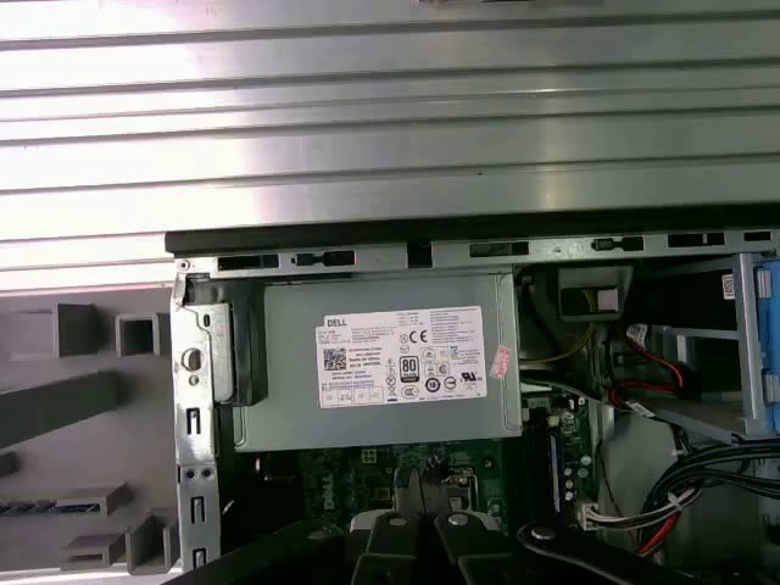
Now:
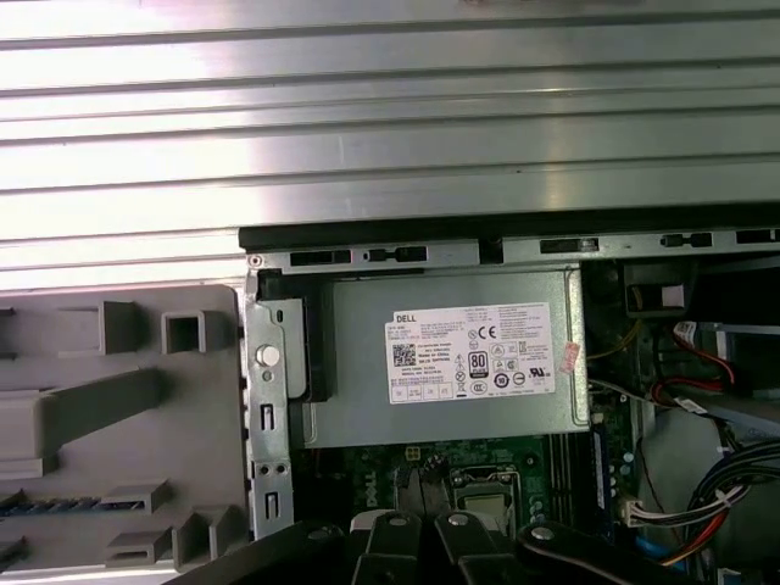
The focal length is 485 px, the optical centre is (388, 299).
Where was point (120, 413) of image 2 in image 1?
[72, 416]
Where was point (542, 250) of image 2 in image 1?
[472, 254]
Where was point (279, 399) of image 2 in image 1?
[206, 403]
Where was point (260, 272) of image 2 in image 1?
[188, 276]
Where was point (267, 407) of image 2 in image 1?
[193, 411]
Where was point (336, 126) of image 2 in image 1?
[296, 128]
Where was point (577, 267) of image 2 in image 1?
[509, 271]
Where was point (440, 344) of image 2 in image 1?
[371, 348]
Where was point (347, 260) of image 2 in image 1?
[275, 264]
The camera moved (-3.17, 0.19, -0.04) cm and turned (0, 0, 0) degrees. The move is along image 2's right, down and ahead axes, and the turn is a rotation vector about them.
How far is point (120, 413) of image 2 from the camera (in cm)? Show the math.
Match in image 1: (72, 416)
Lens distortion: small
With the camera's turn undone = (72, 416) rotated by (0, 0, 0) degrees = (72, 416)
Shift in x = 72 - 120 = -48 px
Pixels from centre = 72 - 388 = -316 px
Depth = (focal length * move right - pixels from centre * move ahead) / shift = (485 * (-3.17) - (-316) * (-0.04)) / (-48) = (-1537.45 - 12.64) / (-48) = -1550.09 / (-48) = 32.3 cm
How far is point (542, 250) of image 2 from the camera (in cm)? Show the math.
Match in image 1: (472, 254)
Lens distortion: small
With the camera's turn undone = (472, 254) rotated by (0, 0, 0) degrees = (472, 254)
Shift in x = 472 - 542 = -70 px
Pixels from centre = 472 - 388 = 84 px
Depth = (focal length * move right - pixels from centre * move ahead) / shift = (485 * (-3.17) - 84 * (-0.04)) / (-70) = (-1537.45 - (-3.36)) / (-70) = -1534.09 / (-70) = 21.9 cm
